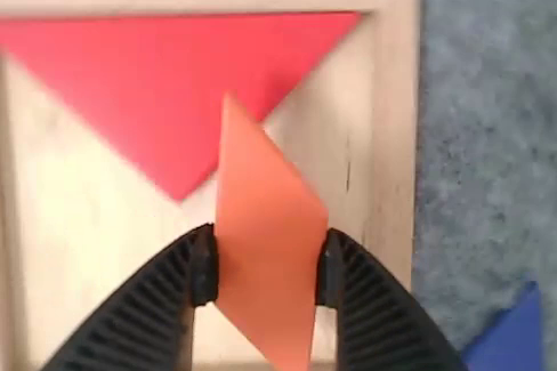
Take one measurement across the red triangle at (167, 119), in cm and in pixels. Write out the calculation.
True size: about 4.5 cm
Edge pixels: (165, 16), (169, 194)
Apparent size = sqrt((169 - 165)^2 + (194 - 16)^2) = 178 px
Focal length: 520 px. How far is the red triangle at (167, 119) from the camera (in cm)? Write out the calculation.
Distance = focal length * true size / apparent size = 520 * 4.5 / 178 = 13.1 cm
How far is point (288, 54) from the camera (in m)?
0.132
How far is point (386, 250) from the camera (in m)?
0.140
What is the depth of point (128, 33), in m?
0.132
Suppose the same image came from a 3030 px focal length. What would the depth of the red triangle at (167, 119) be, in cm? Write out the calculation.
Distance = focal length * true size / apparent size = 3030 * 4.5 / 178 = 76.6 cm
